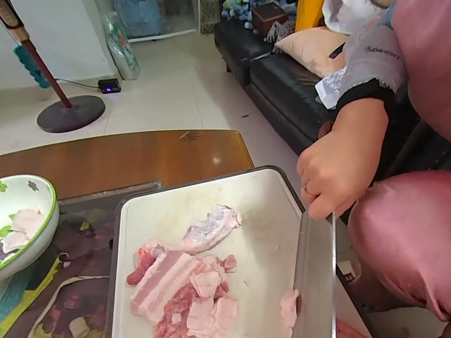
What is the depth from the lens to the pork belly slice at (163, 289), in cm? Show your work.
Edges: (184, 252), (139, 314)
True span across the view ≈ 9.2 cm
Apparent span = √((184 − 139)² + (314 − 252)²) = 77 px
Focal length ≈ 220 px
Depth = focal length × true span / apparent span = 220 × 9.2 / 77 = 26.3 cm
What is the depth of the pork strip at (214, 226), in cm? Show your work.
Edges: (183, 251), (234, 210)
True span across the view ≈ 9.9 cm
Apparent span = √((234 − 183)² + (251 − 210)²) = 65 px
Depth = focal length × true span / apparent span = 220 × 9.9 / 65 = 33.5 cm
